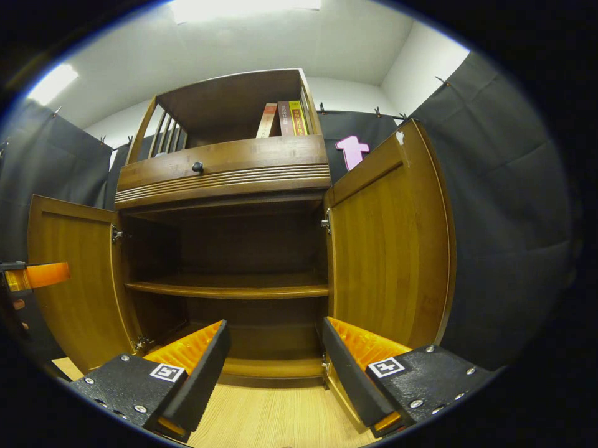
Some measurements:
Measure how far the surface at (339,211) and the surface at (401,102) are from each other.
About 77.3 in, straight-line.

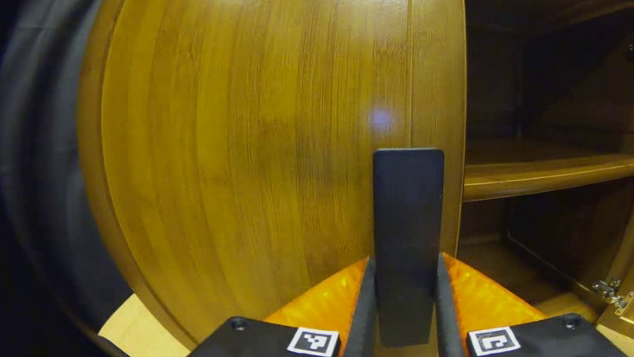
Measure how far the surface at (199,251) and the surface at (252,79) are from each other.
About 5.0 in, straight-line.

